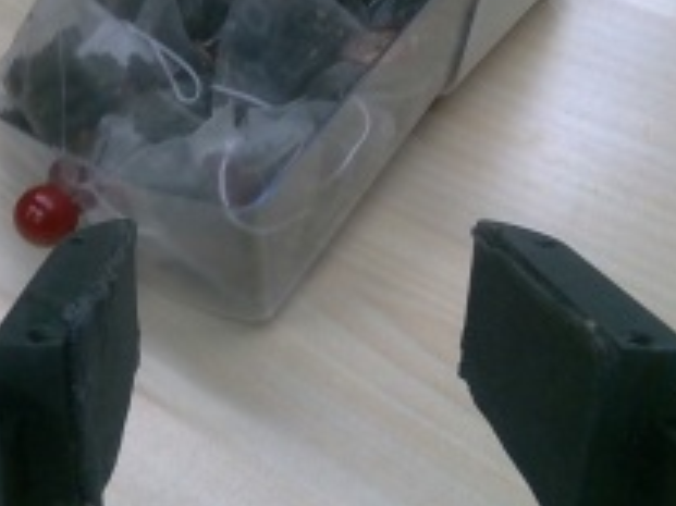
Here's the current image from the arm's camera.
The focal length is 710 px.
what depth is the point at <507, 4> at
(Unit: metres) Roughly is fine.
0.27
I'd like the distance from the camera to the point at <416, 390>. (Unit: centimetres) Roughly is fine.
20
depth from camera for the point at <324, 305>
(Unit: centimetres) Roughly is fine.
22
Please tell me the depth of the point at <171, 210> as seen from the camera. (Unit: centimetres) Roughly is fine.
17
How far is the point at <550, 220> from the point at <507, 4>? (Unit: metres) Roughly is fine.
0.08
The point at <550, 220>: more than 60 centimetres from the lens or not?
No
